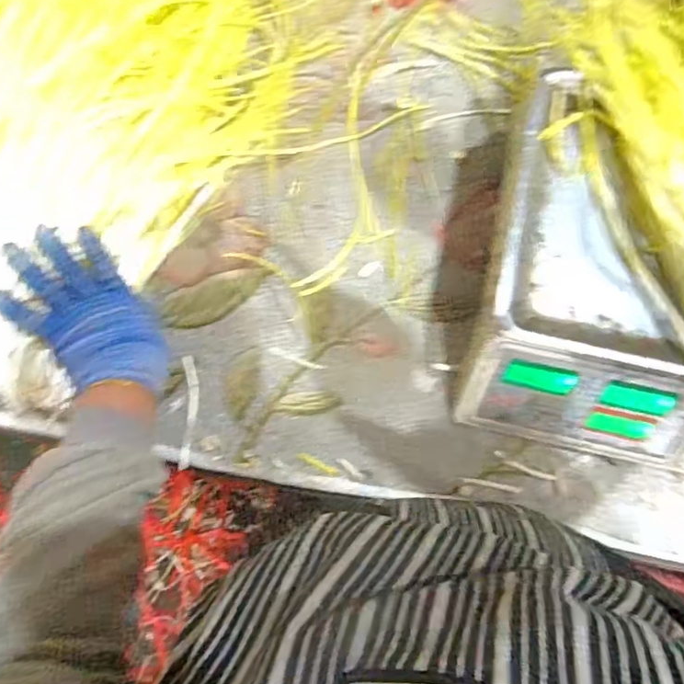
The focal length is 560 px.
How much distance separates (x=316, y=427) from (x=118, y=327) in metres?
0.209

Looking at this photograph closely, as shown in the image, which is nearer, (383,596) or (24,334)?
(383,596)

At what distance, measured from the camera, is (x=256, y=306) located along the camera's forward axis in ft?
1.818

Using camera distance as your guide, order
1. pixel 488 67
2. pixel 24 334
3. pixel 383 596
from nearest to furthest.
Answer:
pixel 383 596
pixel 24 334
pixel 488 67

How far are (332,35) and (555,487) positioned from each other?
51.1 centimetres

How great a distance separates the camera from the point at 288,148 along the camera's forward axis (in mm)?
585

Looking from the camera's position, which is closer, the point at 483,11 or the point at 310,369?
the point at 310,369

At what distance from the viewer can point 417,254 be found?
57.8 centimetres

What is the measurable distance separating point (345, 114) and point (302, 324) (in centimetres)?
22.4

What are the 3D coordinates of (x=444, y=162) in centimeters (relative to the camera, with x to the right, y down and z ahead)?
(10.3, -18.4, 59.3)

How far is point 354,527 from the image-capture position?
1.019 feet

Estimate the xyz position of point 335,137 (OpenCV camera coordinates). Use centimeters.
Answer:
(-1.0, -21.0, 58.8)

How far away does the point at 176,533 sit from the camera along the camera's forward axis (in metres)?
1.318

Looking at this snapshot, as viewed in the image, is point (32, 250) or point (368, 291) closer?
point (32, 250)

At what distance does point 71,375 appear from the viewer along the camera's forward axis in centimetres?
48.3

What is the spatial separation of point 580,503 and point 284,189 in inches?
16.58

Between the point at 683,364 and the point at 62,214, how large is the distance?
1.754 feet

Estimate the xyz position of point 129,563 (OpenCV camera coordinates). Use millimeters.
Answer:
(-154, 159, 385)

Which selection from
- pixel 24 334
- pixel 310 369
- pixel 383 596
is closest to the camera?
pixel 383 596

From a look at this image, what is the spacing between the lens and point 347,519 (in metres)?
0.315

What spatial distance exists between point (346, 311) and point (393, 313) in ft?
0.156

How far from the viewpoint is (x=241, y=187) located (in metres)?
0.573

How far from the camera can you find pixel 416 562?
0.980ft
